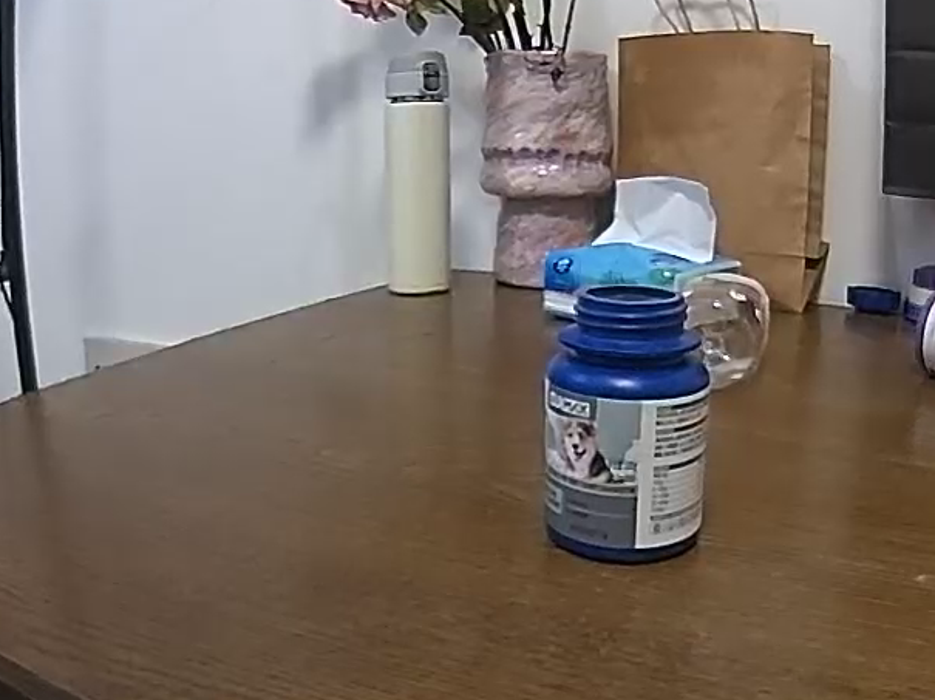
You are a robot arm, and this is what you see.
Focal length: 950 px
Is the blue jar too wide to fit in a gripper that opens to 80 mm? (yes/no)
Answer: No.
If we moved the blue jar instead of the camera, which way sideways would it need to go to be horizontally centred in the photo?
Answer: Left.
